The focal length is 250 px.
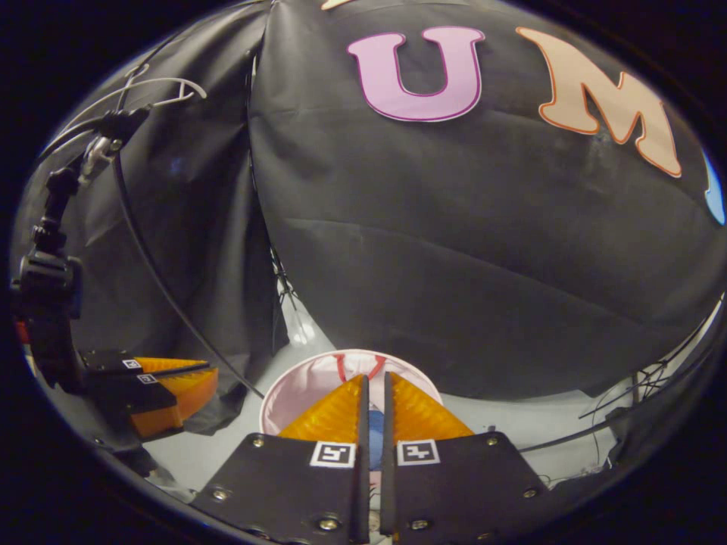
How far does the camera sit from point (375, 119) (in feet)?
1.341

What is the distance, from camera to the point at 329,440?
0.073 metres

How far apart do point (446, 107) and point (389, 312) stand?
0.590m

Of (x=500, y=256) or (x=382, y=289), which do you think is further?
(x=382, y=289)

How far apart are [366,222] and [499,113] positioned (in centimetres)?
39.5

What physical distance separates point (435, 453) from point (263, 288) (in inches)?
33.61

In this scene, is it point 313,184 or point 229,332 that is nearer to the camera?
point 313,184

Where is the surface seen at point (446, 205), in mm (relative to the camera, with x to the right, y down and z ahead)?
(161, -150, 438)

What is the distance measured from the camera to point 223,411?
619 millimetres

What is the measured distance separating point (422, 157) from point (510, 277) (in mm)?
328

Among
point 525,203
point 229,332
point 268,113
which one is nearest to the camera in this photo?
point 525,203

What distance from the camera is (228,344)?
2.360 feet

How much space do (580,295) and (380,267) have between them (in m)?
0.485

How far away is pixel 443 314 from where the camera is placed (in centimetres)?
57.8

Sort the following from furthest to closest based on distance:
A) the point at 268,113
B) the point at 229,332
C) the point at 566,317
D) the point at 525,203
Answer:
the point at 229,332 → the point at 268,113 → the point at 566,317 → the point at 525,203

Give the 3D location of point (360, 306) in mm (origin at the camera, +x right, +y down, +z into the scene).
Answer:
(-8, 115, 721)

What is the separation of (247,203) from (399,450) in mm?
759

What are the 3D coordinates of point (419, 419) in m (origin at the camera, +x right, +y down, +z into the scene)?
(0.024, 0.074, 0.086)

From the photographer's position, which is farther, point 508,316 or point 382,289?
point 382,289

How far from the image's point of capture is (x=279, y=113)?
484 millimetres

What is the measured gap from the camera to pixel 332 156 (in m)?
0.501

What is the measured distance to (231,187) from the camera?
0.588 meters

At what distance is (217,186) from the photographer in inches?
21.33
